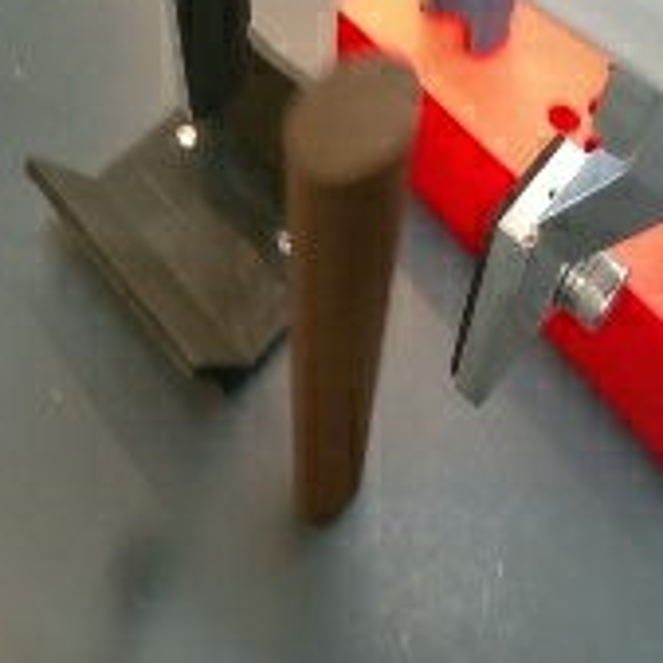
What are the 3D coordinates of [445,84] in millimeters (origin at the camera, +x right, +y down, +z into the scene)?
(52, -85, 283)

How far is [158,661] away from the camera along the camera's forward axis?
0.223 meters

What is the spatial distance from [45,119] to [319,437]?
9.43 inches

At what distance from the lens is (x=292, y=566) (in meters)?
0.240

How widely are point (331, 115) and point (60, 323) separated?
0.200 metres

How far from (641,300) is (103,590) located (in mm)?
223

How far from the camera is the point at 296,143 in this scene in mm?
126

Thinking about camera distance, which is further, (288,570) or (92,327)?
(92,327)

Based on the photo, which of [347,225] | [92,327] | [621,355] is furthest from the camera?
[92,327]

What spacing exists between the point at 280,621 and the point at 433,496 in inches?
2.86

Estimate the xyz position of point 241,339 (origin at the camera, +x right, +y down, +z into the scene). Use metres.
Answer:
(-0.041, 0.003, 0.273)

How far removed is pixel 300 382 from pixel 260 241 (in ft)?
0.416

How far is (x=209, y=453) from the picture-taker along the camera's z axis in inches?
10.16

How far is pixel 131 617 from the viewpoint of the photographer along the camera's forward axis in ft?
0.751

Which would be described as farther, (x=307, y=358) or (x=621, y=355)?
(x=621, y=355)

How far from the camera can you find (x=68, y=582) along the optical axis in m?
0.233

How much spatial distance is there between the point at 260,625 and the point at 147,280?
117mm

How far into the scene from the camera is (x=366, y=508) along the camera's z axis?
0.251m

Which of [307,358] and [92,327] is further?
[92,327]

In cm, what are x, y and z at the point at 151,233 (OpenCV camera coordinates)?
(-8.8, -3.6, 29.6)

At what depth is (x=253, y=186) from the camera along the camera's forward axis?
0.310 m

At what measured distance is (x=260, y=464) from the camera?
257 mm

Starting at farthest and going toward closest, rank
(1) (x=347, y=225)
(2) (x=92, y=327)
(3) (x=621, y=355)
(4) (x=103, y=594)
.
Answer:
1. (2) (x=92, y=327)
2. (3) (x=621, y=355)
3. (4) (x=103, y=594)
4. (1) (x=347, y=225)
